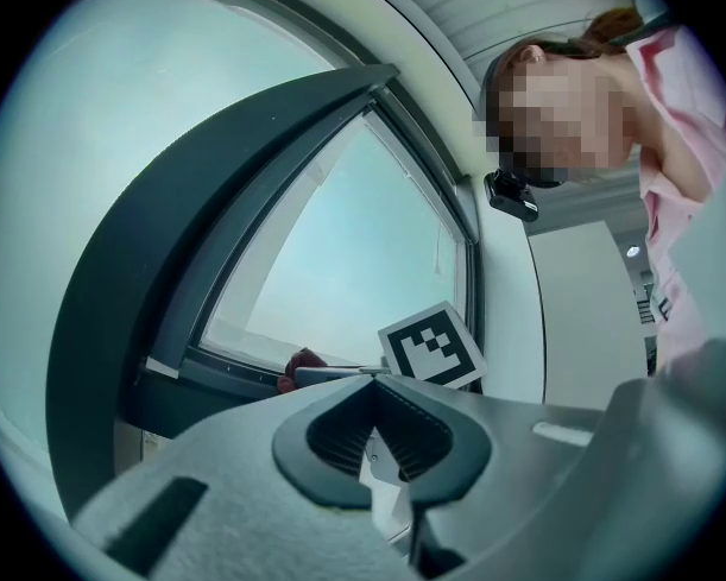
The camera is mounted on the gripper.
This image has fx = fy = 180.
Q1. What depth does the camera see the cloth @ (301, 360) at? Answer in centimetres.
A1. 20.3 cm

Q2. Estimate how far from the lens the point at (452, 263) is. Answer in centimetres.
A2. 75.3 cm

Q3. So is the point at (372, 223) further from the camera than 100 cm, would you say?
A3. No

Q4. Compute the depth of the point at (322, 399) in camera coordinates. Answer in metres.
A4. 0.076 m

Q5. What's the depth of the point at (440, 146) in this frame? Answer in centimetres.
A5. 101.2 cm

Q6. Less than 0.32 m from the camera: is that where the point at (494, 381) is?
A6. No

